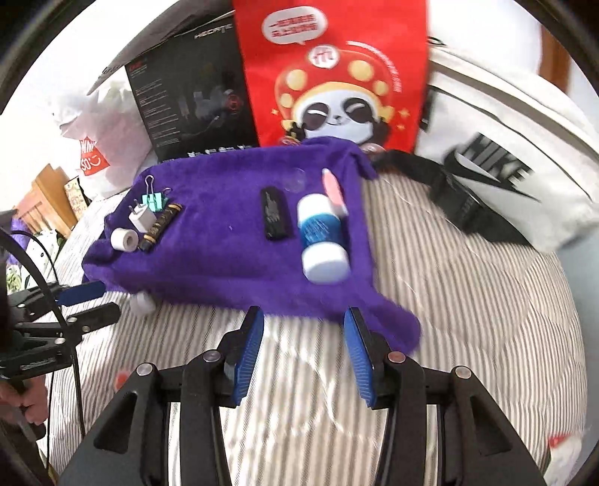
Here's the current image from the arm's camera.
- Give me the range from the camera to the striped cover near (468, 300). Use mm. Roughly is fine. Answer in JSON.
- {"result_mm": 173}
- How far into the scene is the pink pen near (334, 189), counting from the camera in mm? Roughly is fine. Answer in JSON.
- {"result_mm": 249}
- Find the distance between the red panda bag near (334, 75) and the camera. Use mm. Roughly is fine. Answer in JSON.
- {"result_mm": 215}
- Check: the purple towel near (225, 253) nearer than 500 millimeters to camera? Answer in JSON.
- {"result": true}
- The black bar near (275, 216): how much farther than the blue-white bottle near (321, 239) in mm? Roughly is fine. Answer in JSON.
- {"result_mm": 53}
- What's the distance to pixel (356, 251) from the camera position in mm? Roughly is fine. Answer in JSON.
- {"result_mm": 175}
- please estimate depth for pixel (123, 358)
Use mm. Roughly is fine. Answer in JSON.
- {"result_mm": 162}
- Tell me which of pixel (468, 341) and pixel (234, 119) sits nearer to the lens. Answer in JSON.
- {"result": "pixel (468, 341)"}
